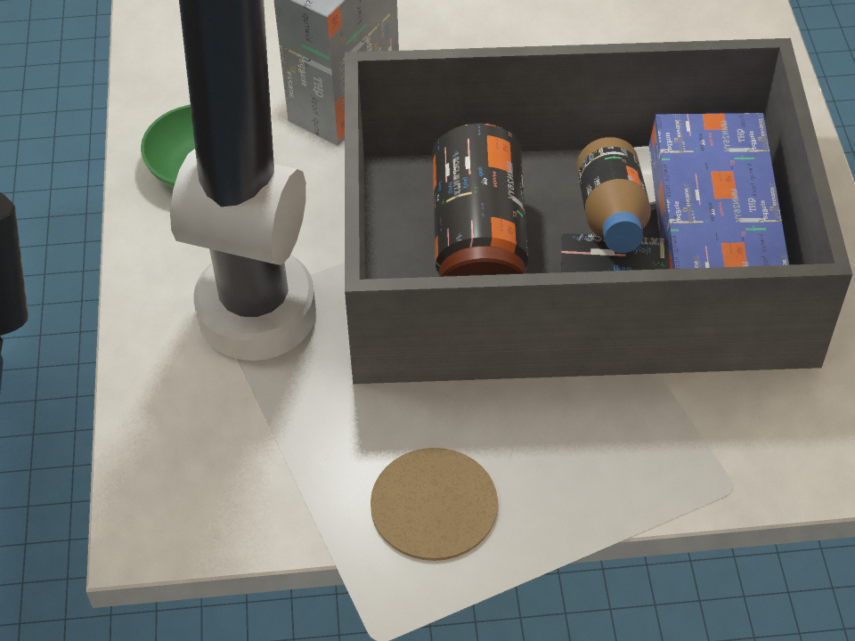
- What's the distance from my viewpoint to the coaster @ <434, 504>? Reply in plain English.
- Its depth is about 115 cm.
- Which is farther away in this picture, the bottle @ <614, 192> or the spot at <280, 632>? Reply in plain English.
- The spot at <280, 632> is more distant.
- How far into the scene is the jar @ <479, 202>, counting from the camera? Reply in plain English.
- About 121 cm.
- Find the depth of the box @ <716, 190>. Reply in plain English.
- The box @ <716, 190> sits about 124 cm away.
